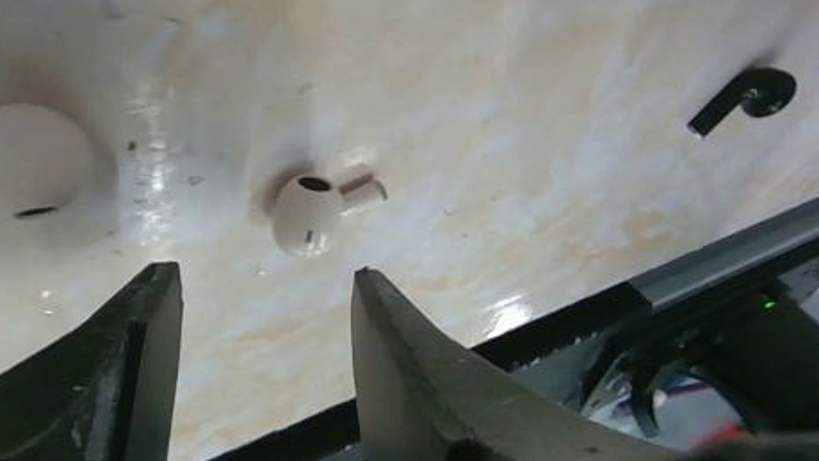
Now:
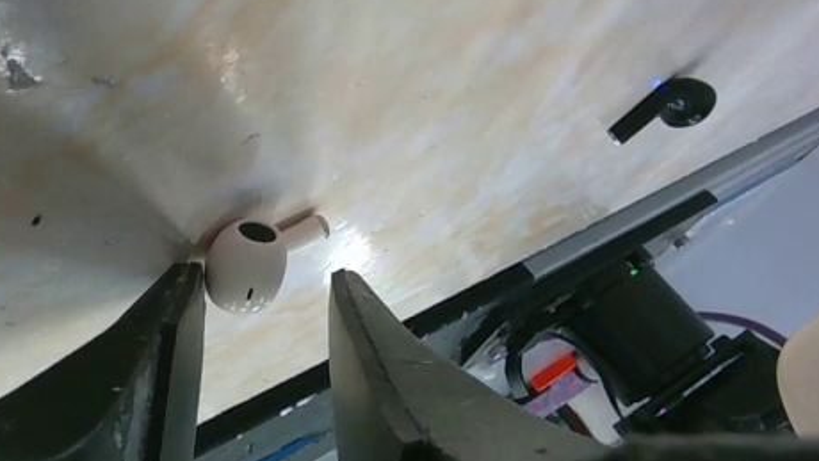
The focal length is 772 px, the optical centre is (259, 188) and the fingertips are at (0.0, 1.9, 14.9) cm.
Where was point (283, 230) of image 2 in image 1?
[345, 191]
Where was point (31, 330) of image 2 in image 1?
[133, 259]
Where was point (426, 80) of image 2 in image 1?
[463, 45]
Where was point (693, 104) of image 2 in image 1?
[770, 92]
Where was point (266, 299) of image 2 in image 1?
[327, 245]
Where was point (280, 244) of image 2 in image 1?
[335, 199]
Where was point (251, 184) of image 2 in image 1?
[312, 136]
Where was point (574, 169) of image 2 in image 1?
[660, 168]
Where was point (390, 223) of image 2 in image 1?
[462, 203]
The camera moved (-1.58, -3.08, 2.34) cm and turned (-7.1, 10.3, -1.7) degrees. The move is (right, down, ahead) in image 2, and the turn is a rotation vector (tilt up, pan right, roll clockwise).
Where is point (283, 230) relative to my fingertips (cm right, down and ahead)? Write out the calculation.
Match in image 1: (345, 191)
Lens distortion: small
Without the rotation = (345, 191) rotated by (7.1, -10.3, 1.7) degrees = (207, 95)
Parallax in y = 95 - 230 = -135 px
Pixels from centre = 95 - 188 = -93 px
Depth = (focal length × move down - pixels from centre × move ahead) / parallax = (772 × (-3.08) - (-93) × 2.34) / (-135) = (-2377.76 - (-217.62)) / (-135) = -2160.14 / (-135) = 16.0 cm
Right of the camera = (x - centre x) × depth / focal length = (283 - 259) × 16.0 / 772 = 0.5 cm
Down from the camera = (y - centre y) × depth / focal length = (230 - 188) × 16.0 / 772 = 0.9 cm
From the fingertips = (right, down, depth) - fingertips = (0.5, 0.9, 16.0) - (0.0, 1.9, 14.9) = (0.5, -1.0, 1.1) cm
If I closed now, would that point be between the fingertips? no
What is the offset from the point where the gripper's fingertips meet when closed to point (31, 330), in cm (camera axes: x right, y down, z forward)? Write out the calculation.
Match in image 1: (133, 259)
Lens distortion: small
Without the rotation = (133, 259) rotated by (7.1, -10.3, 1.7) degrees = (-16, 158)
Parallax in y = 158 - 330 = -172 px
Pixels from centre = 158 - 188 = -30 px
Depth = (focal length × move down - pixels from centre × move ahead) / parallax = (772 × (-3.08) - (-30) × 2.34) / (-172) = (-2377.76 - (-70.2)) / (-172) = -2307.56 / (-172) = 13.4 cm
Right of the camera = (x - centre x) × depth / focal length = (31 - 259) × 13.4 / 772 = -4.0 cm
Down from the camera = (y - centre y) × depth / focal length = (330 - 188) × 13.4 / 772 = 2.5 cm
From the fingertips = (right, down, depth) - fingertips = (-4.0, 2.5, 13.4) - (0.0, 1.9, 14.9) = (-4.0, 0.6, -1.5) cm
If I closed now, would that point be between the fingertips? maybe
